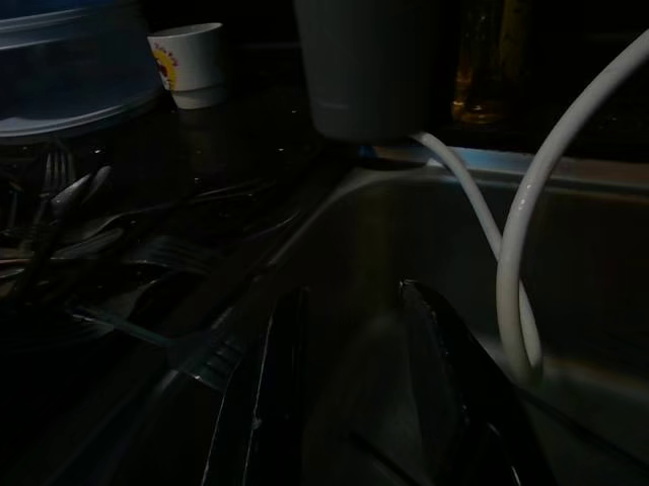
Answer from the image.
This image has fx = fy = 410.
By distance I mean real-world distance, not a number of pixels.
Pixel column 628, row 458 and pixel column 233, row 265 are 35.3 centimetres apart.
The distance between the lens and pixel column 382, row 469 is 34.6 centimetres.
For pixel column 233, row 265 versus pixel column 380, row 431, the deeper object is pixel column 380, row 431.
